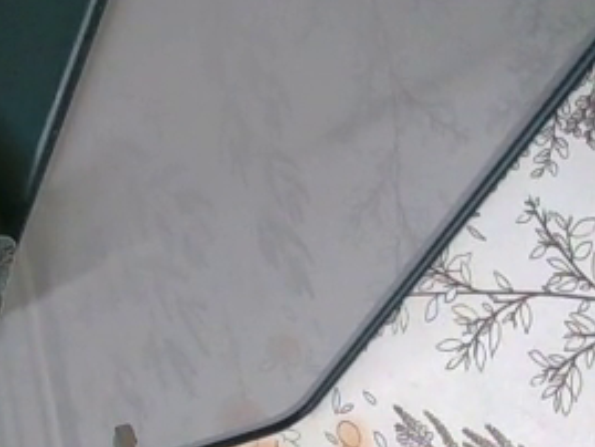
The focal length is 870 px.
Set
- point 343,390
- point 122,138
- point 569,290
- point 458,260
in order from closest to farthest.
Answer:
point 122,138 < point 569,290 < point 458,260 < point 343,390

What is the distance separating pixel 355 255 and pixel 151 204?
70mm

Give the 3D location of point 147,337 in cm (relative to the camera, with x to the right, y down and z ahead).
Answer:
(-2.9, 2.2, 16.6)

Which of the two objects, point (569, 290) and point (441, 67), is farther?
point (569, 290)

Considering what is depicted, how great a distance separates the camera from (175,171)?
13.3 centimetres

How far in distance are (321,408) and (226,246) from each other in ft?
0.38

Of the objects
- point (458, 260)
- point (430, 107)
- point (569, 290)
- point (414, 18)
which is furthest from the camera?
point (458, 260)

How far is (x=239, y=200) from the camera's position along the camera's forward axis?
150mm

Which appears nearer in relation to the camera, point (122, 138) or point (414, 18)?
point (122, 138)

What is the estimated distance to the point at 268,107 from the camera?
0.14 m

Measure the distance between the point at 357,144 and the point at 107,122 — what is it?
0.06 metres

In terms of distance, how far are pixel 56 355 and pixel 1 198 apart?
0.04 metres

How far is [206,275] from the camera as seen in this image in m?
0.16

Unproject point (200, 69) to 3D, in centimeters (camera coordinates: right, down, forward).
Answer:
(-1.4, -2.1, 11.9)

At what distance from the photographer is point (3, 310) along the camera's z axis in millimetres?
132

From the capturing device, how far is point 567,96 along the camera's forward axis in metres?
0.20

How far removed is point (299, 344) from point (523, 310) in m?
0.05

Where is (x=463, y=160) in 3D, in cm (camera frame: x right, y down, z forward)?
(3.4, -1.3, 19.1)

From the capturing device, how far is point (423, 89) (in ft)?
0.52

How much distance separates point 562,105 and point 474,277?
0.05 metres

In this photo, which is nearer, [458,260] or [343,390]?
[458,260]

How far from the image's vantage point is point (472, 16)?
150 millimetres

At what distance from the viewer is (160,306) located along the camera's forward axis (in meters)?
0.16
